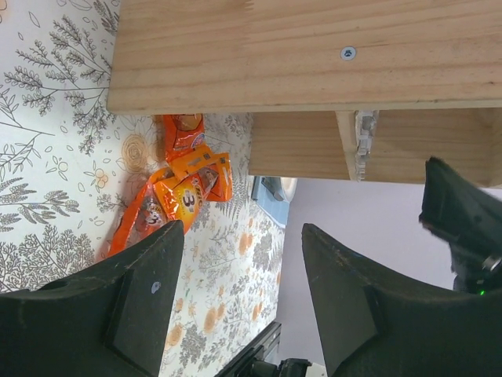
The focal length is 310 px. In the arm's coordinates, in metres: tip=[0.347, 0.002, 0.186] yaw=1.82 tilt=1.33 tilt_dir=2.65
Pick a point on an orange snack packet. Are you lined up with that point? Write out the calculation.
Orange snack packet: pixel (183, 127)
Going straight down, the gripper lands at: (11, 210)
Error right in the image ≈ 0.174 m
Error up in the image ≈ 0.075 m
Image right, in the arm's axes = (cos(yaw), sin(yaw)) = (cos(1.82), sin(1.82)) = (-0.247, 0.969)
Image up, in the arm's axes = (-sin(yaw), cos(yaw)) = (-0.969, -0.247)
Move = error right × image right + error up × image up = 0.174 × (-0.247, 0.969) + 0.075 × (-0.969, -0.247) = (-0.116, 0.150) m
Target = tip + move = (0.347, 0.002) + (-0.116, 0.150) = (0.231, 0.152) m
Distance to move = √((-0.116)² + 0.150²) = 0.190 m
Lined up (within 0.02 m)? 0.190 ≥ 0.02, so no
